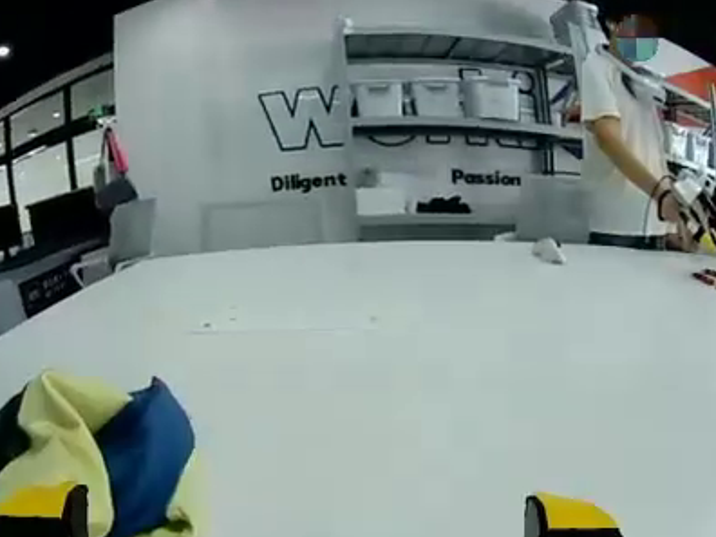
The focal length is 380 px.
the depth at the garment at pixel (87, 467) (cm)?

18.2cm from the camera.

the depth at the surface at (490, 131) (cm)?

258.3cm from the camera.

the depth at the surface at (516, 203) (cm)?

270.5cm from the camera.

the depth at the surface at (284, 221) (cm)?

124.5cm from the camera.

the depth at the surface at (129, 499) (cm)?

17.4cm from the camera.

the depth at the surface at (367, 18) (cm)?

241.4cm from the camera.

